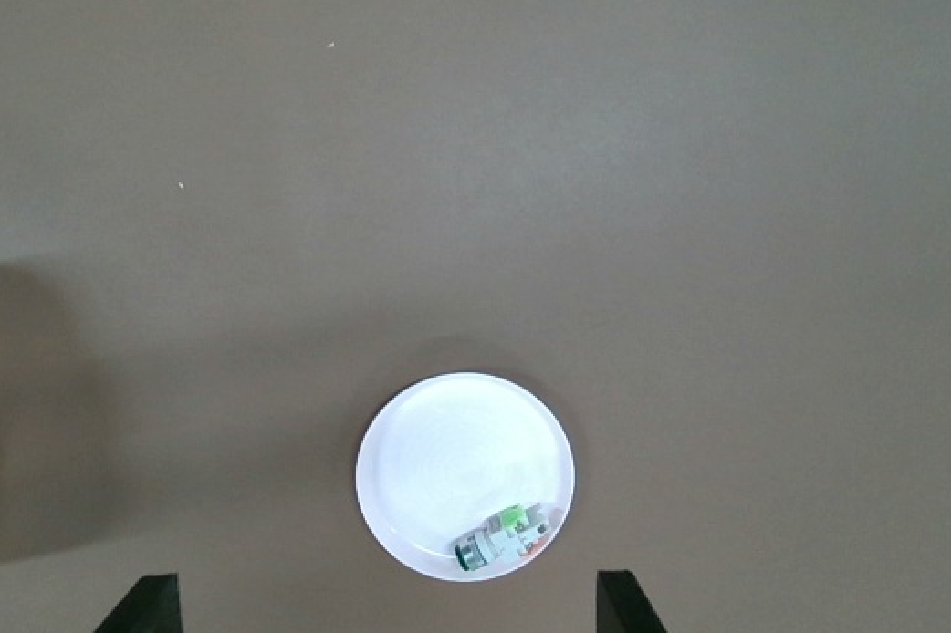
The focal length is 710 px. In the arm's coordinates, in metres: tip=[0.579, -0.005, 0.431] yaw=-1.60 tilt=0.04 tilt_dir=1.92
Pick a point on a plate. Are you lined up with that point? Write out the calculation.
Plate: pixel (464, 446)
Going straight down, the gripper lands at: (434, 332)
Offset right in the picture ≈ 0.025 m
Offset up in the picture ≈ -0.097 m
Picture right, in the arm's axes = (cos(yaw), sin(yaw)) = (cos(-1.60), sin(-1.60)) = (-0.029, -1.000)
Picture up, in the arm's axes = (-sin(yaw), cos(yaw)) = (1.000, -0.029)
Move = offset right * picture right + offset up * picture up = 0.025 * (-0.029, -1.000) + (-0.097) * (1.000, -0.029) = (-0.098, -0.022) m
New position = tip + move = (0.579, -0.005) + (-0.098, -0.022) = (0.481, -0.027) m
Distance to move = sqrt((-0.098)^2 + (-0.022)^2) = 0.100 m
Lined up (within 0.02 m)? 0.100 >= 0.02, so no
